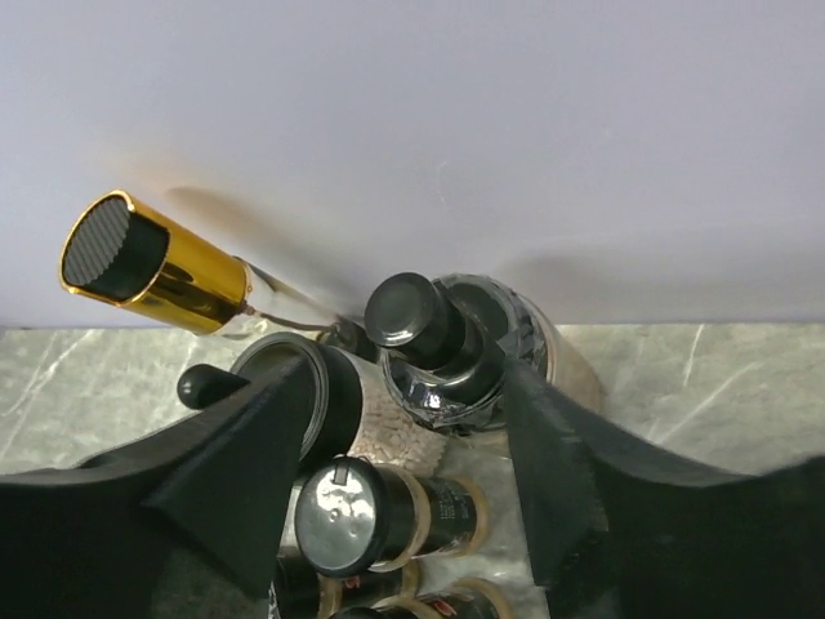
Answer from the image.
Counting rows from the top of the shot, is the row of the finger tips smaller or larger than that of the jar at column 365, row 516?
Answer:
smaller
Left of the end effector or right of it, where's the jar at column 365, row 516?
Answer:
left
